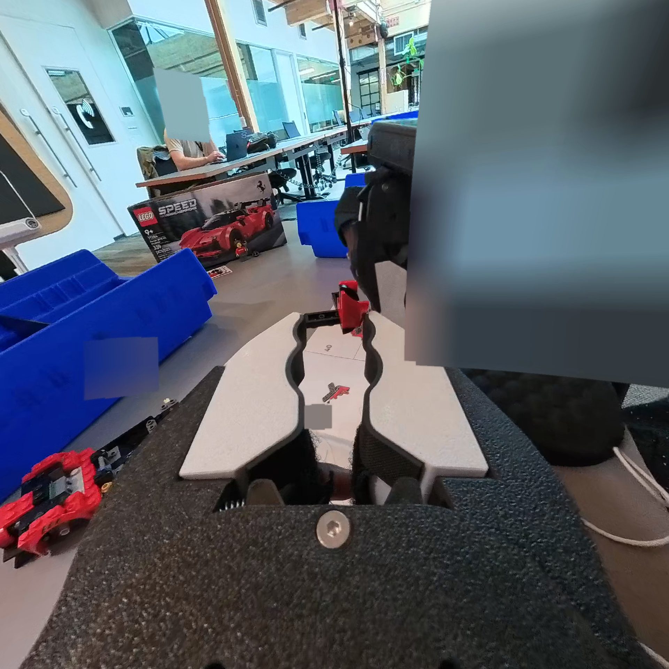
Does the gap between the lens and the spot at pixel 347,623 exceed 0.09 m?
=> no
